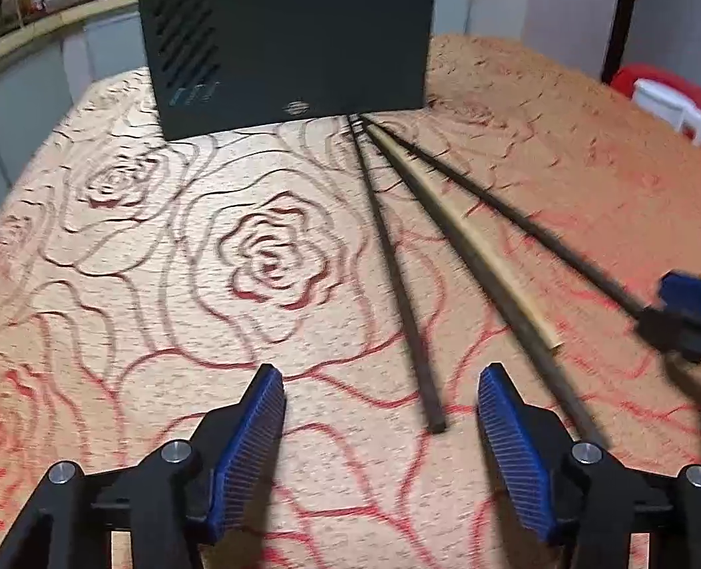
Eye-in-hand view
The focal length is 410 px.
the spot at pixel (x=32, y=263) observed depth (centimetres):
18.0
distance from camera to the spot at pixel (x=628, y=136) (centimetres):
30.4
the spot at pixel (x=510, y=539) camera depth (centimetres):
9.6
the spot at pixel (x=204, y=440) depth from viewpoint (centimetres):
8.5
3D distance between the spot at pixel (x=481, y=314) and the spot at pixel (x=510, y=539) (centimetres):
8.8
distance the spot at pixel (x=412, y=522) to the spot at pixel (x=104, y=283) (centimetres):
16.3
